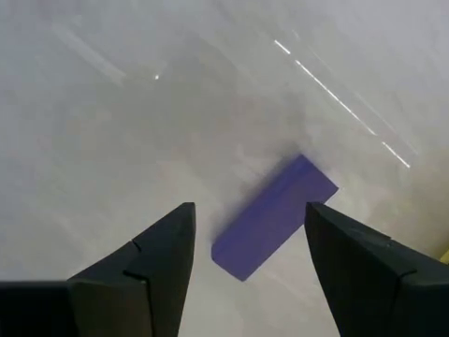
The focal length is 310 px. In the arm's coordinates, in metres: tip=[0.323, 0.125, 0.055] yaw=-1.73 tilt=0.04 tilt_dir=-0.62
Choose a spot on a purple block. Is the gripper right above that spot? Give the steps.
Purple block: pixel (274, 216)
Where the gripper would land: (247, 162)
Error right in the image ≈ 0.013 m
Error up in the image ≈ -0.024 m
Image right, in the arm's axes = (cos(yaw), sin(yaw)) = (cos(-1.73), sin(-1.73)) = (-0.159, -0.987)
Image up, in the arm's axes = (-sin(yaw), cos(yaw)) = (0.987, -0.159)
Move = error right * image right + error up * image up = 0.013 * (-0.159, -0.987) + (-0.024) * (0.987, -0.159) = (-0.026, -0.009) m
Target = tip + move = (0.323, 0.125) + (-0.026, -0.009) = (0.297, 0.116) m
Distance to move = sqrt((-0.026)^2 + (-0.009)^2) = 0.028 m
Lined up (within 0.02 m)? 0.028 >= 0.02, so no
